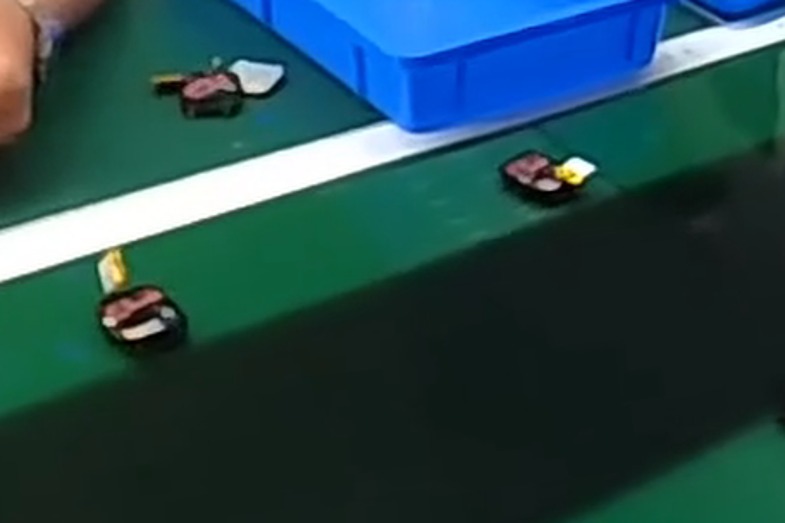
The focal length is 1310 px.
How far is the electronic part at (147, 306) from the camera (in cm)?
68.3
